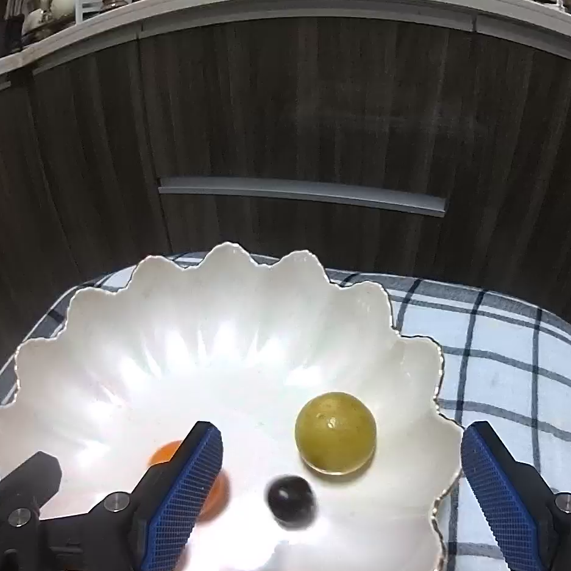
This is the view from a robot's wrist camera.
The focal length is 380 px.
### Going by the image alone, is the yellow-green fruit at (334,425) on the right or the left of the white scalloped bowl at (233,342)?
right

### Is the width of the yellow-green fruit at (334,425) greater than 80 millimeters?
no

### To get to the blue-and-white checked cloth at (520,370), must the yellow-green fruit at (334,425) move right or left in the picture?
right

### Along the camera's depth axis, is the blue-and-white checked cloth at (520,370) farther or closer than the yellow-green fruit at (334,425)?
farther

